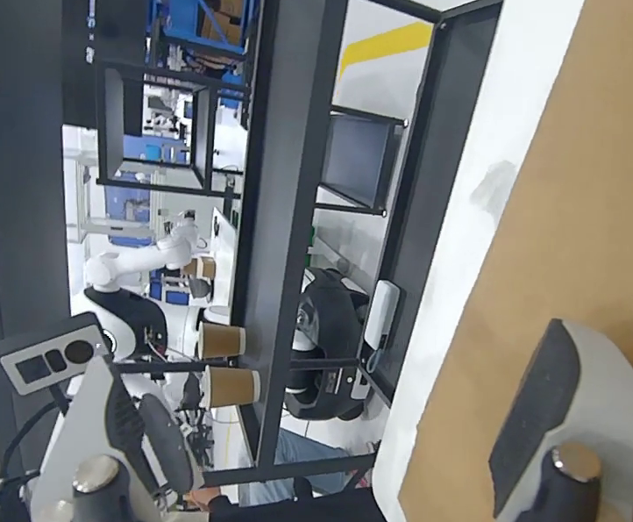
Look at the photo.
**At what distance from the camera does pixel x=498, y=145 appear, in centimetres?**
36.1 centimetres or so.

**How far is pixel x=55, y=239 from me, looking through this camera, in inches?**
That's 24.0 inches.

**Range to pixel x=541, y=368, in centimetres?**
It's about 8.5 centimetres away.

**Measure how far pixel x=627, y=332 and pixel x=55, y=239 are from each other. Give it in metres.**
Approximately 0.681 metres.

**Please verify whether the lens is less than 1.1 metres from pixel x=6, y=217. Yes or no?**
yes

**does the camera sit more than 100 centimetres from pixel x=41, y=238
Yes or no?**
no

